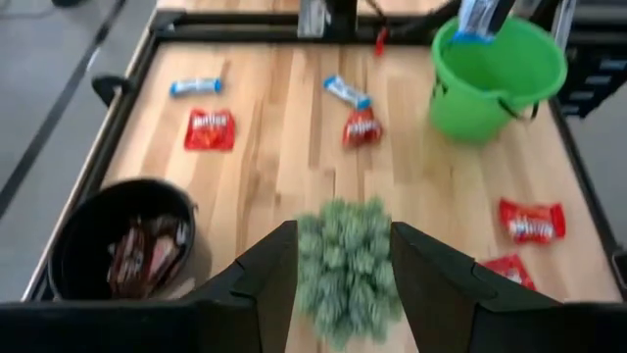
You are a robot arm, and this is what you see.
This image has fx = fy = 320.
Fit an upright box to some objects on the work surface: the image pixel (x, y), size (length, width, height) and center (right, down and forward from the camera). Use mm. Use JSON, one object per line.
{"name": "red candy packet", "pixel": [539, 224], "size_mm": [78, 58, 18], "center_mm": [297, 64, 428]}
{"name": "red candy packet", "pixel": [361, 126], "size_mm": [63, 53, 24], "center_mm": [73, -79, 509]}

